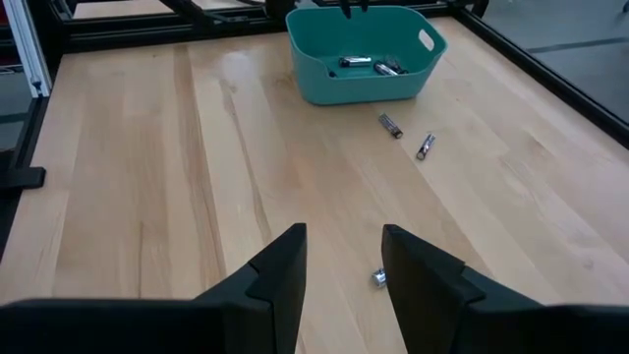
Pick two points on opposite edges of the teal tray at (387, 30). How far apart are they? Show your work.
True size: about 20.2 cm
Edges: (293, 58), (446, 47)
Size in the image = sqrt((446 - 293)^2 + (58 - 47)^2) = 153 px
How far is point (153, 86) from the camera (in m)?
0.446
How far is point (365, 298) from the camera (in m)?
0.275
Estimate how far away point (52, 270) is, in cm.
27.2
